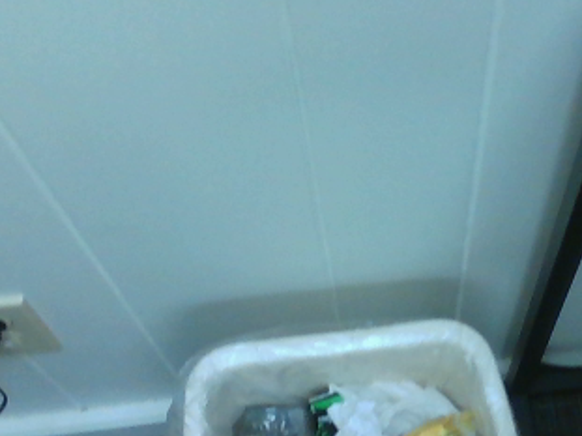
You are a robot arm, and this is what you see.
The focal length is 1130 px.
which nearer the bin at 203,386 vs the surface at 530,62: the surface at 530,62
Euclidean the bin at 203,386–the surface at 494,85: 350 mm
measured depth of the surface at 45,203: 734 mm
distance the surface at 524,77 to the surface at 143,111: 218 mm
farther one between the surface at 212,390 and the surface at 143,111: the surface at 212,390
